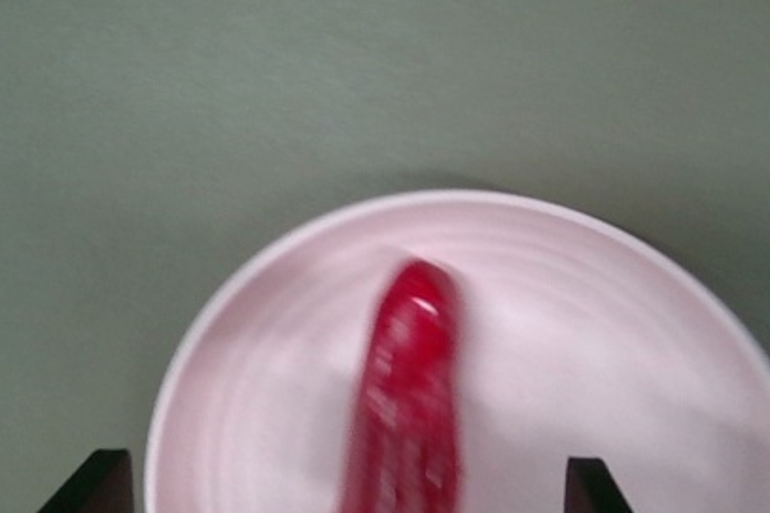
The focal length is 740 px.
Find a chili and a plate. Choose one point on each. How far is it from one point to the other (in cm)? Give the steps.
Chili: pixel (394, 487), depth ≈ 21.4 cm
Plate: pixel (644, 383), depth ≈ 21.5 cm
Difference across the image ≈ 7.9 cm
Depth difference = 21.5 - 21.4 = 0.1 cm
Total distance = √(difference across the image² + depth difference²) = √(7.9² + 0.1²) = 7.9 cm
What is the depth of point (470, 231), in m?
0.220
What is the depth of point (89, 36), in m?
0.256
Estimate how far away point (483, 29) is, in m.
0.231
